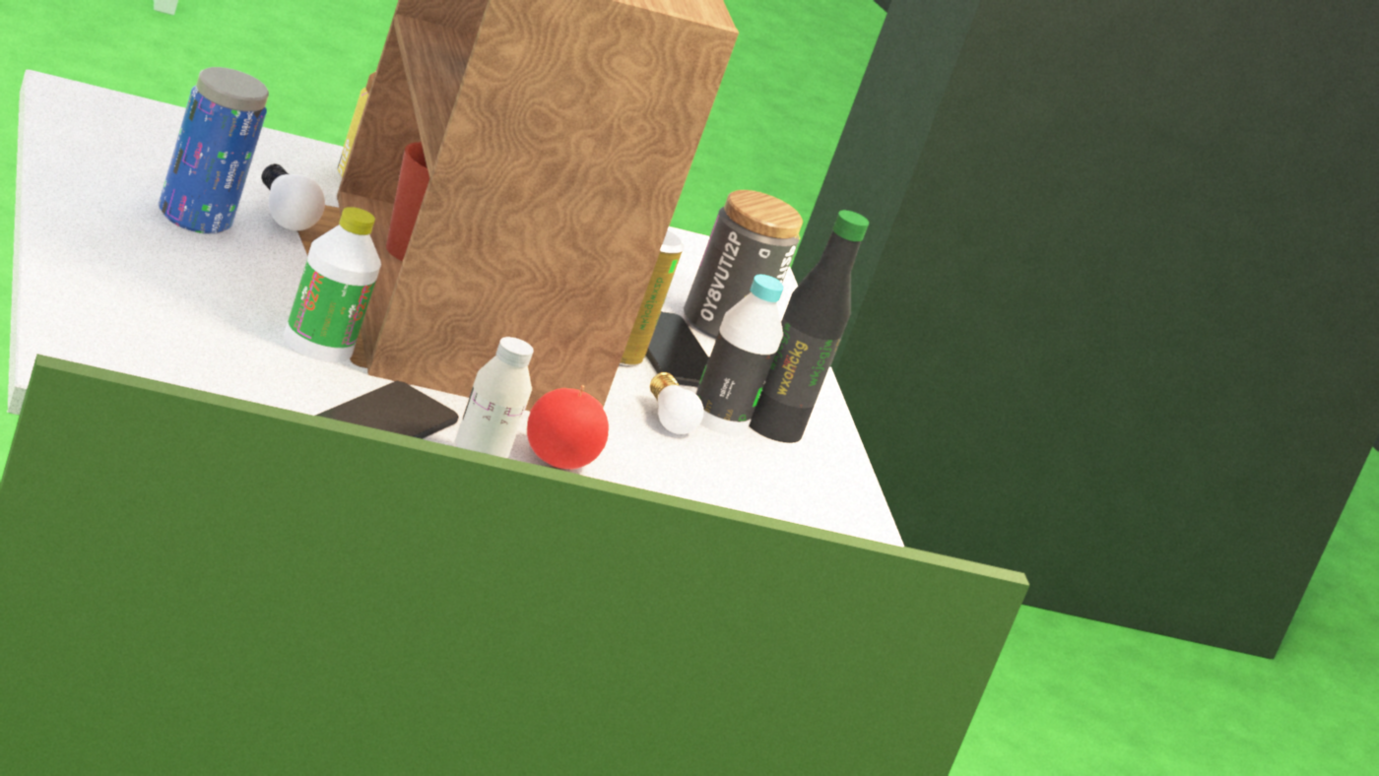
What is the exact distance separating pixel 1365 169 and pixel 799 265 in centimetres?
87.5

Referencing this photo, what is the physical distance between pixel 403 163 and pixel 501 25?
1.222ft

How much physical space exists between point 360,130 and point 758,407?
1.651ft

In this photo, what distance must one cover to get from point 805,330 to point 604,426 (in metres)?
0.27

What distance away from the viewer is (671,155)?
315.3cm

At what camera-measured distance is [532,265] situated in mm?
3183

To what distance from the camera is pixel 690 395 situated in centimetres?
330.0

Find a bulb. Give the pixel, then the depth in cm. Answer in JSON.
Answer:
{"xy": [293, 198], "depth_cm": 340.5}

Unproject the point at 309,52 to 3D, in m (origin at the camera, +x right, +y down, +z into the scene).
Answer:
(-0.695, -0.614, 6.425)

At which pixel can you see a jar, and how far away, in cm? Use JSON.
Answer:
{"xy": [741, 255], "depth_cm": 350.1}

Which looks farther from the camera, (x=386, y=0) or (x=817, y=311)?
(x=386, y=0)

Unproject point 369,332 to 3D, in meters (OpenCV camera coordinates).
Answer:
(-0.298, -0.052, 3.267)

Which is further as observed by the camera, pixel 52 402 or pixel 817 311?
pixel 817 311

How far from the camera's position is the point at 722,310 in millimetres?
3526

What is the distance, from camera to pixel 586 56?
10.155ft

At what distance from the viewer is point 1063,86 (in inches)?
194.89

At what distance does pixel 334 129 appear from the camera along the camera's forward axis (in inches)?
241.57

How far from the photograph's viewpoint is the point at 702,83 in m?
3.12

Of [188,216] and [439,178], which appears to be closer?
[439,178]
